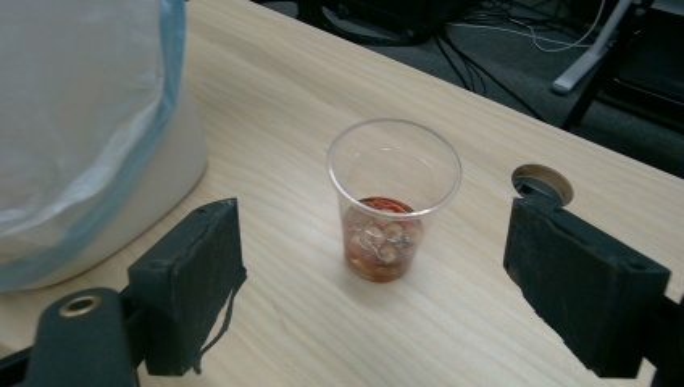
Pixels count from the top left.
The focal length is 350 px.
the surface at (139, 144) camera range ... 19.8 centimetres
the surface at (42, 34) camera range ... 13.9 centimetres
the surface at (550, 18) camera range ... 177.1 centimetres
